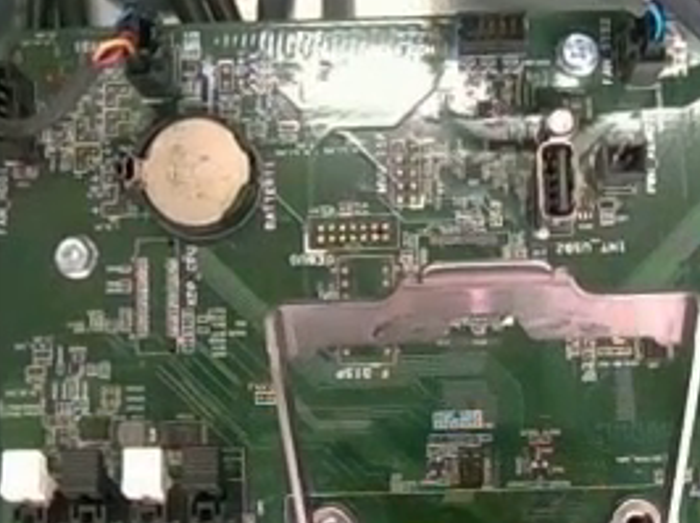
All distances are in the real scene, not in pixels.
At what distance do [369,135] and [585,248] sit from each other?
0.149 feet

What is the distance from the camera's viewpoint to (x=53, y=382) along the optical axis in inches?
7.74

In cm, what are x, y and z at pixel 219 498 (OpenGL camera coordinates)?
(-2.3, -4.1, -18.2)

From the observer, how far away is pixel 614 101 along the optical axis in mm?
195

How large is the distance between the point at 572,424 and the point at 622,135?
0.055m

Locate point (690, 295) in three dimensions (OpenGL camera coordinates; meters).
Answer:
(0.063, -0.006, -0.187)

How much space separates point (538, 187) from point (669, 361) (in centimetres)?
4.0

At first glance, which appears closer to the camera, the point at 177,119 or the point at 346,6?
the point at 177,119

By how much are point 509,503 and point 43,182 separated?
0.105 metres

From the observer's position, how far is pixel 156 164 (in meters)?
0.196

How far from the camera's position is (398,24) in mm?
202

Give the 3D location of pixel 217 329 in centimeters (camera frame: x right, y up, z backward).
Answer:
(-2.4, -1.3, -19.5)

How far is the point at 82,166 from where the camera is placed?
0.665ft

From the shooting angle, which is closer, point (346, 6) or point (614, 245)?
point (614, 245)

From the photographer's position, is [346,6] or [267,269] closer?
[267,269]

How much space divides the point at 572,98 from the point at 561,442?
0.210 feet

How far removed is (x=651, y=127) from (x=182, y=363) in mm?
97

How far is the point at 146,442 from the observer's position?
0.193 meters

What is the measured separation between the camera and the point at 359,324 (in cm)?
19.1

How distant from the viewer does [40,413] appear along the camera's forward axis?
19.6 centimetres

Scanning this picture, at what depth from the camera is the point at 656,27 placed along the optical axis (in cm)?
17.6
